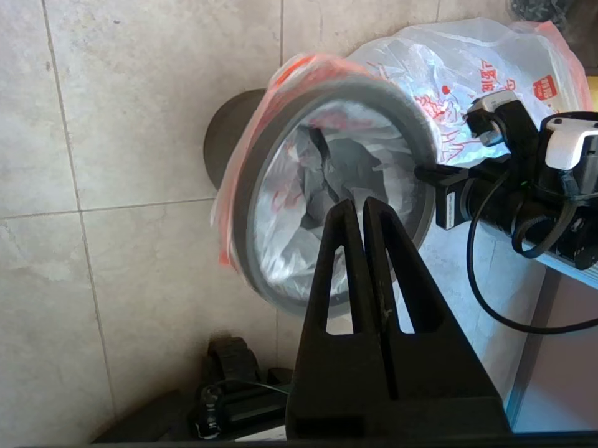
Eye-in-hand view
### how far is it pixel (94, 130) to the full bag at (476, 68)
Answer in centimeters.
57.6

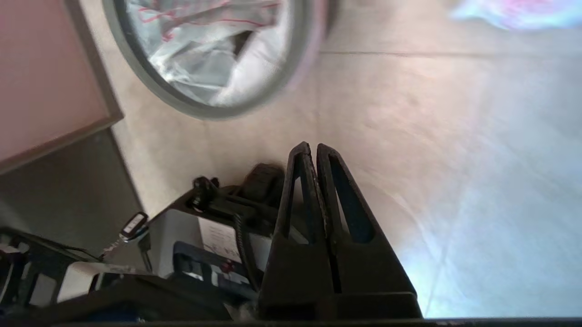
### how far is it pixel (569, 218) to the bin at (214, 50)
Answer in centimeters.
69.0

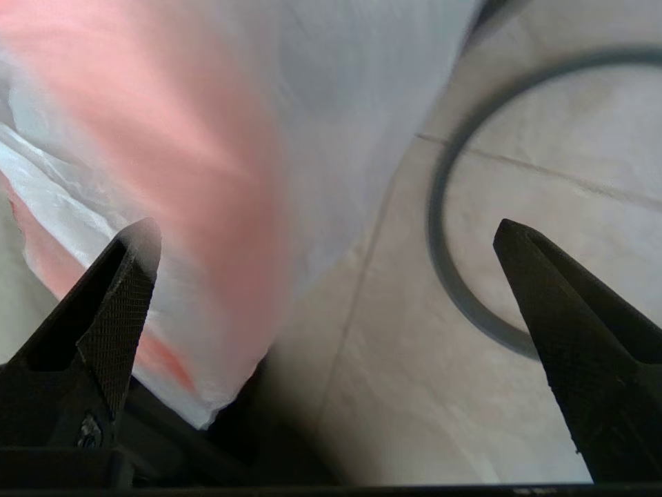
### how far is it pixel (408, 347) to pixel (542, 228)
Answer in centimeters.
16.9

